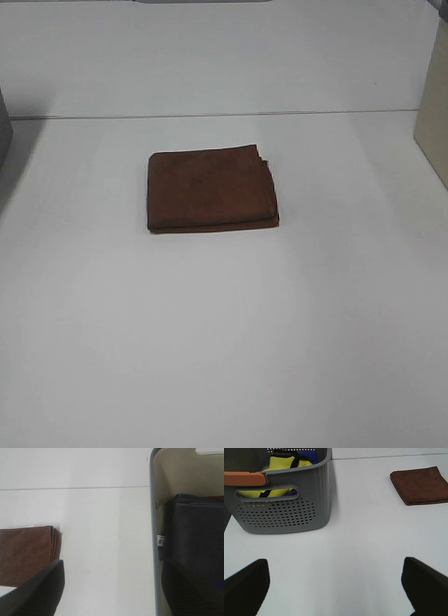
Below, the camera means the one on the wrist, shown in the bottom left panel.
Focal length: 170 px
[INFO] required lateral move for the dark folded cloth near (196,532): right
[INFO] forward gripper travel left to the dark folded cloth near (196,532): 25.4 centimetres
